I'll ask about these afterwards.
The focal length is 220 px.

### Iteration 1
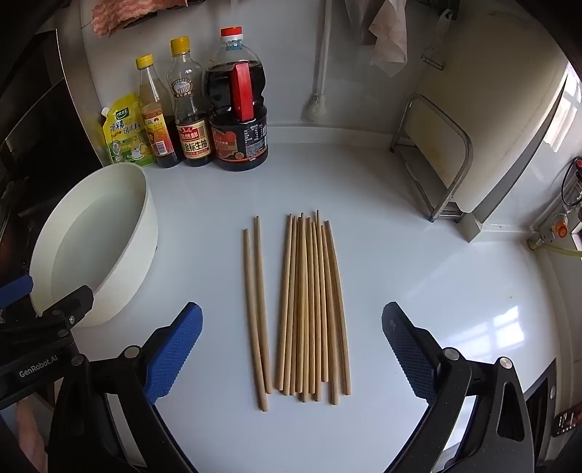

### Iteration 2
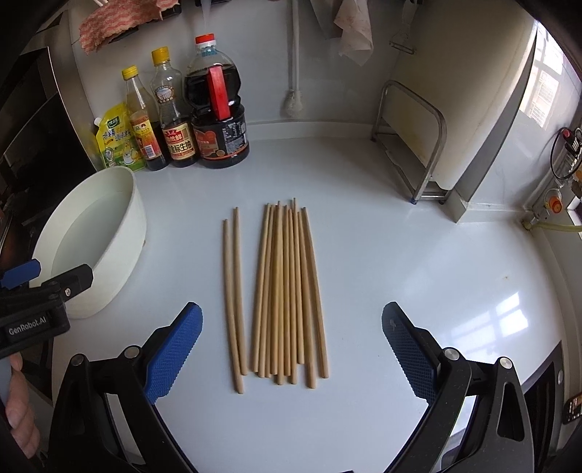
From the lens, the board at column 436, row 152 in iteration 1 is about 0.307 m away.

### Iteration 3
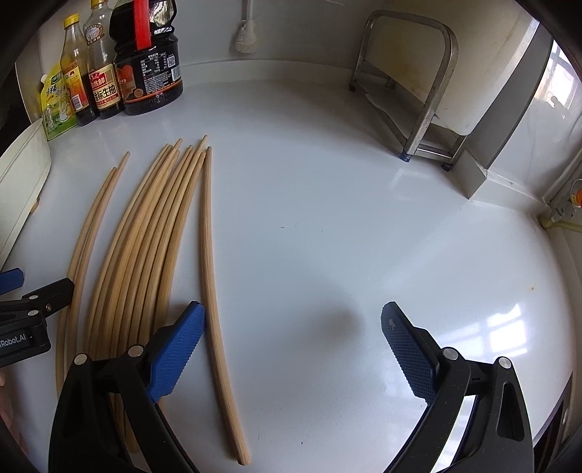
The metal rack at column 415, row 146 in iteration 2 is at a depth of 0.319 m.
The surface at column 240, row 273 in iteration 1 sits 0.283 m from the camera.
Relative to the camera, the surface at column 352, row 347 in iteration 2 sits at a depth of 0.228 m.
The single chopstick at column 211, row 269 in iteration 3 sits 0.127 m from the camera.
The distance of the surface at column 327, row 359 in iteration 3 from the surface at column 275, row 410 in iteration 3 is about 0.040 m.
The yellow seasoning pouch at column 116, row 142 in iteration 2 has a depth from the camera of 0.363 m.
